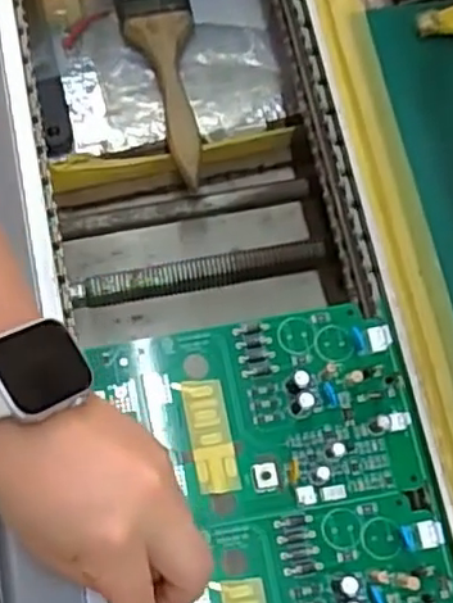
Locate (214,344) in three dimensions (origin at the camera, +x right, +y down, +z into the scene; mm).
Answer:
(-6, 22, 390)

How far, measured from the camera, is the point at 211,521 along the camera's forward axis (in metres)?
0.363

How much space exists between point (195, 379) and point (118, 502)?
0.374 ft

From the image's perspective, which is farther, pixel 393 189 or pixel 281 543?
pixel 393 189

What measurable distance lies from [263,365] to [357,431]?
56 mm

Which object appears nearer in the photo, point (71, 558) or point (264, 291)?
point (71, 558)

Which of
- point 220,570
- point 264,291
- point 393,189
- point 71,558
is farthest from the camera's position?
point 264,291

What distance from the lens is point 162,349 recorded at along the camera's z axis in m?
0.388

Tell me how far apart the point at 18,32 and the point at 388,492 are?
12.65 inches

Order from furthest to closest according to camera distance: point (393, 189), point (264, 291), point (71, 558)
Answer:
point (264, 291), point (393, 189), point (71, 558)

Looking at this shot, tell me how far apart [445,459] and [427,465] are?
1.0cm

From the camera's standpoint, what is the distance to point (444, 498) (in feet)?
1.217

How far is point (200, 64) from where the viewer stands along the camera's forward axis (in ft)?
1.737

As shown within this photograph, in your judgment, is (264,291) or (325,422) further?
(264,291)

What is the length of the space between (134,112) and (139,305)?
13.4 centimetres

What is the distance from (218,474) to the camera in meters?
0.370

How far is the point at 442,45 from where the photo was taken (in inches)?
17.41

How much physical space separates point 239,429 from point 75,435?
0.110m

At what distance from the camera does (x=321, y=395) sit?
15.09 inches

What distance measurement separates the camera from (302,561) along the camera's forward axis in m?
0.360

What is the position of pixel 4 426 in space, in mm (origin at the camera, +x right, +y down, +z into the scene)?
(-85, 48, 286)

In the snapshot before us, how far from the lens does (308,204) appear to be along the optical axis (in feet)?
1.661

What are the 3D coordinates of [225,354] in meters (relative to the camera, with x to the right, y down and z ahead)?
(-0.001, 0.027, 0.389)
